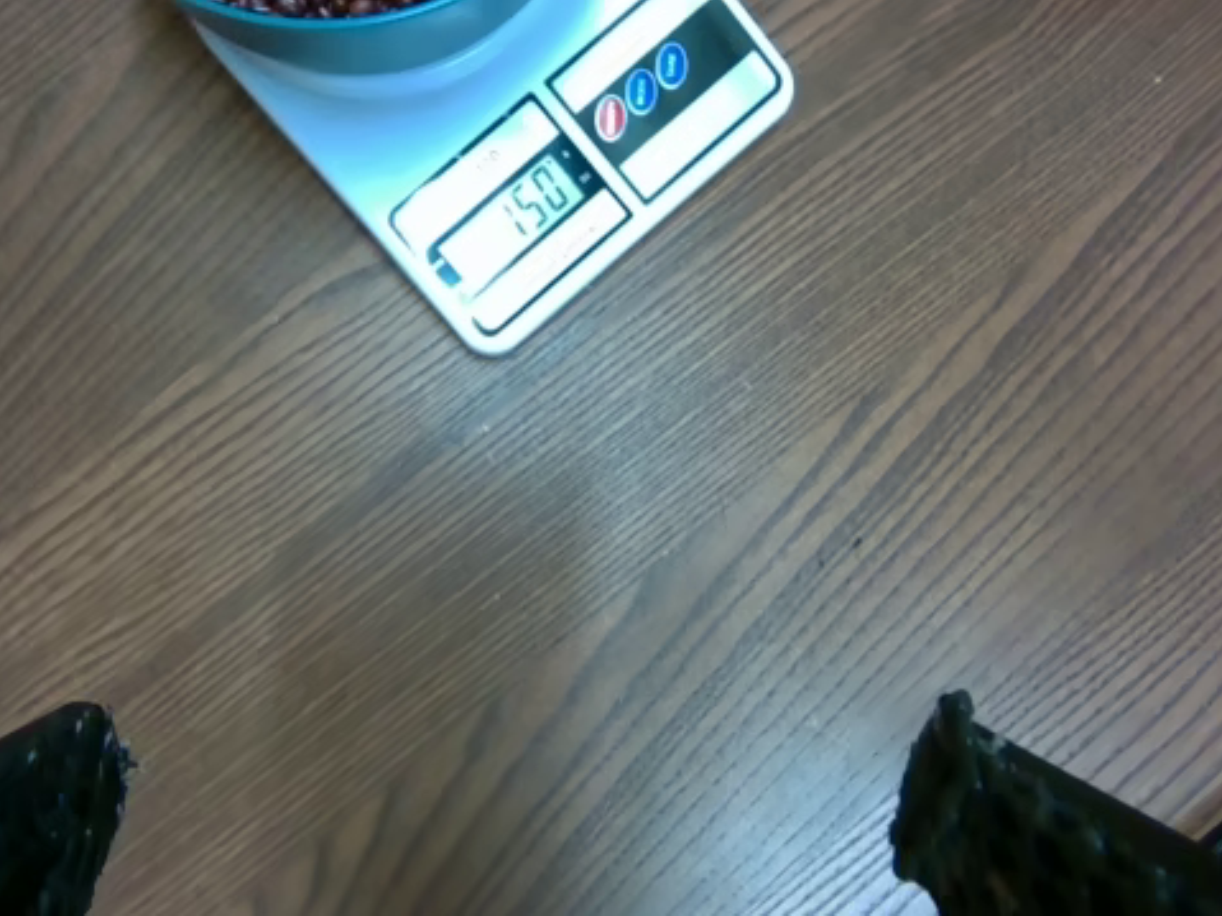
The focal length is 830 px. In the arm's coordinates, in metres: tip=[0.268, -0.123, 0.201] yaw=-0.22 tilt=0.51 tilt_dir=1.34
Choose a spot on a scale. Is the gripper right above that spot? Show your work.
Scale: pixel (585, 174)
Where the gripper would land: (522, 580)
Error right in the image: about 0.021 m
Error up in the image: about 0.144 m
Image right, in the arm's axes = (cos(yaw), sin(yaw)) = (cos(-0.22), sin(-0.22)) = (0.976, -0.218)
Image up, in the arm's axes = (-sin(yaw), cos(yaw)) = (0.218, 0.976)
Move = error right * image right + error up * image up = 0.021 * (0.976, -0.218) + 0.144 * (0.218, 0.976) = (0.052, 0.136) m
Target = tip + move = (0.268, -0.123) + (0.052, 0.136) = (0.320, 0.013) m
Distance to move = sqrt(0.052^2 + 0.136^2) = 0.146 m
Lined up (within 0.02 m)? 0.146 >= 0.02, so no
